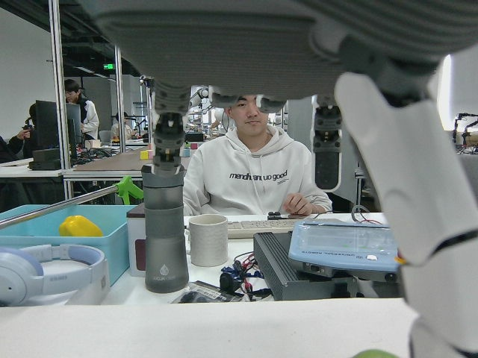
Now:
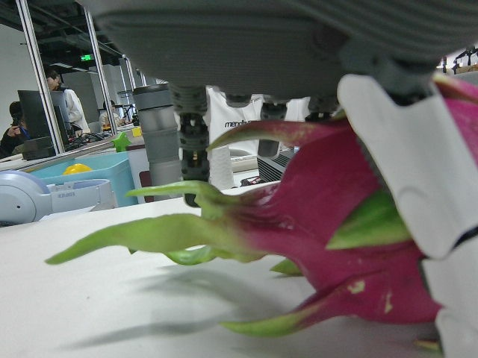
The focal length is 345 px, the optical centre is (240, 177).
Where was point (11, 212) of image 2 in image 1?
[1, 292]
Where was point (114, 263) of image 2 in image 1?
out of view
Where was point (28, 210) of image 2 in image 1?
[18, 292]
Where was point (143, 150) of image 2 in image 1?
[142, 219]
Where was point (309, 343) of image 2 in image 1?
out of view
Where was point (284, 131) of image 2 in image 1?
out of view
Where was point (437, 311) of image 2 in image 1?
out of view
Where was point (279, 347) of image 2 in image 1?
out of view
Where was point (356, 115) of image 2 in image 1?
moved
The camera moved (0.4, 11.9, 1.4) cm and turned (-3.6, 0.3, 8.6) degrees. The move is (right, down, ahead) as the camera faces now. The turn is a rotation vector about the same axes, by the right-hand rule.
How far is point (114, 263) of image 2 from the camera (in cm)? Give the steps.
In image 1: out of view, so can't triangulate
Depth by eye: about 26.6 cm
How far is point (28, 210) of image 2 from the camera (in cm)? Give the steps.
In image 1: (18, 292)
Lens distortion: small
With the camera's turn undone = (18, 292) rotated by (3.6, -0.3, -8.6) degrees = (38, 300)
Disparity in y = 300 - 210 = 90 px
Pixels from centre = 300 - 177 = 123 px
Depth = (focal length * move down - pixels from centre * move ahead) / disparity = (345 * 11.9 - 123 * 1.4) / 90 = (4105.5 - 172.2) / 90 = 3933.3 / 90 = 43.7 cm
